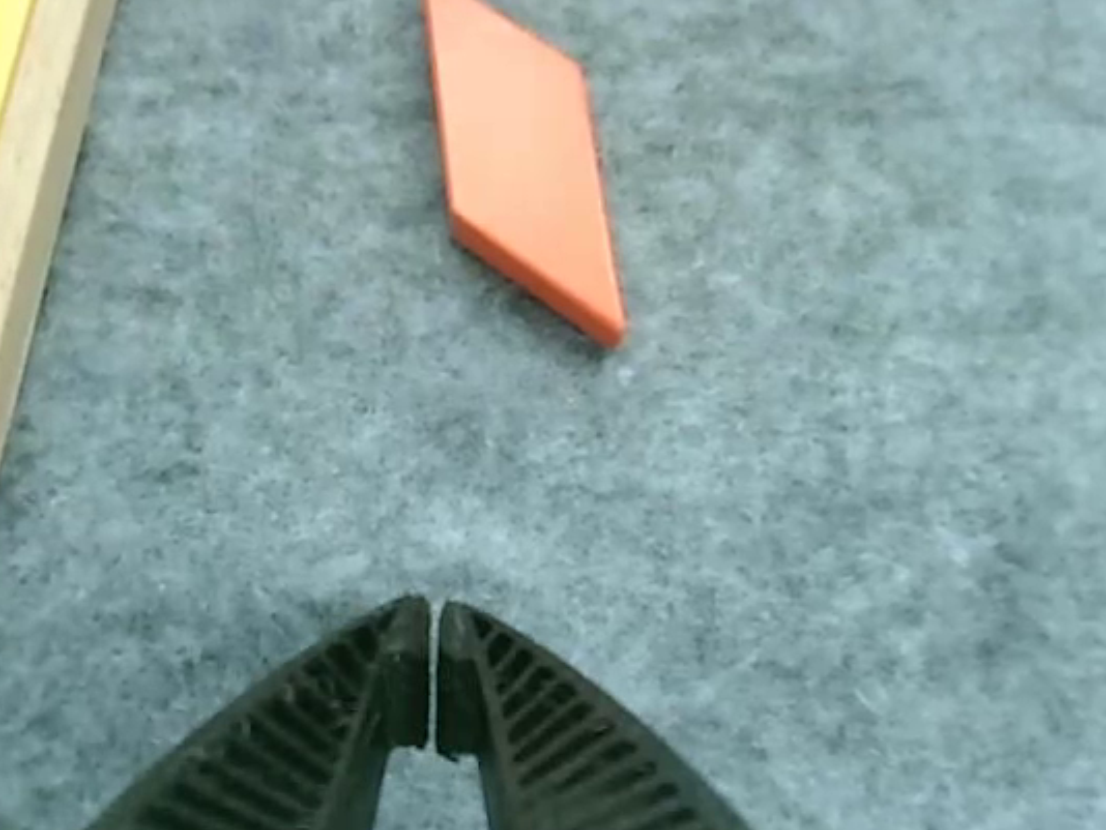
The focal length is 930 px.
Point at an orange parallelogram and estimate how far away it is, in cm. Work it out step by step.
Location: (522, 147)
Edge pixels: (445, 170), (598, 145)
Size in the image = √((598 − 445)² + (170 − 145)²) = 155 px
Actual size ≈ 2.6 cm
Distance from the camera = focal length × actual size / size in the image = 930 × 2.6 / 155 = 15.6 cm
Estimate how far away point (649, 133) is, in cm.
16.6
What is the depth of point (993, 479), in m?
0.146
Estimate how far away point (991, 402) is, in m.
0.150
